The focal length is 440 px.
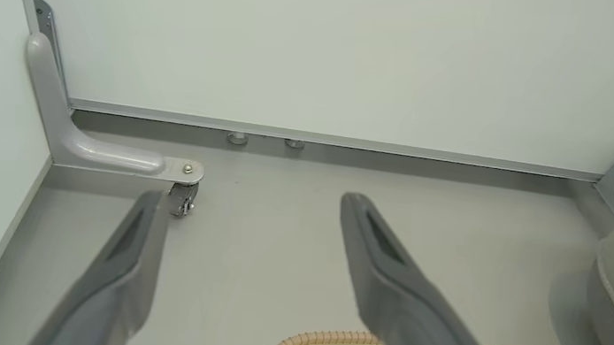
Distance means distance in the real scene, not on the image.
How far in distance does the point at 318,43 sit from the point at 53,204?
44.6 cm

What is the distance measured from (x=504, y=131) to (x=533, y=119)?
1.68 inches

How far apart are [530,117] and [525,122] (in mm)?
11

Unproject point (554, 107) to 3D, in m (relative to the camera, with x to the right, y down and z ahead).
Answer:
(0.379, -0.100, 0.719)

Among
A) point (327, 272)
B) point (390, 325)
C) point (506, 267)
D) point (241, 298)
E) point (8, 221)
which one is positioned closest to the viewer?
point (390, 325)

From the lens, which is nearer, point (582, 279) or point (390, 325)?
point (390, 325)

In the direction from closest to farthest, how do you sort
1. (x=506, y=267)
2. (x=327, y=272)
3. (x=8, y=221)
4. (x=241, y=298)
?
(x=8, y=221) → (x=241, y=298) → (x=327, y=272) → (x=506, y=267)

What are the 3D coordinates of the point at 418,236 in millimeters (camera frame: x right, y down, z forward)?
(176, 102, 716)

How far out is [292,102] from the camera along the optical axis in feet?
2.209

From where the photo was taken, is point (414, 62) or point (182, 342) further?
point (414, 62)

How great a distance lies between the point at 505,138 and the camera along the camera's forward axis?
0.757m

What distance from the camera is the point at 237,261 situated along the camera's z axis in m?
0.596

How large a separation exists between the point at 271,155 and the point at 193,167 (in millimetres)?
202

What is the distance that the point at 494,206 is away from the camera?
0.814 meters

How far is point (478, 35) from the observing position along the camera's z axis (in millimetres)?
626

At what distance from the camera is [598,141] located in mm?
775

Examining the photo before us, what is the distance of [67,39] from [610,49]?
2.498 feet

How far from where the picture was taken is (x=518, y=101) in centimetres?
70.6

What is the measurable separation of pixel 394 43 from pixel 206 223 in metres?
0.369

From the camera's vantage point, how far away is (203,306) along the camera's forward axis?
534mm

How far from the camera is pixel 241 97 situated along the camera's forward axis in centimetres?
66.0

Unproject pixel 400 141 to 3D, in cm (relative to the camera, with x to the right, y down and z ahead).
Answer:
(15.3, -5.2, 74.3)

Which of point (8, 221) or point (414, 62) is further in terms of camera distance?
point (414, 62)
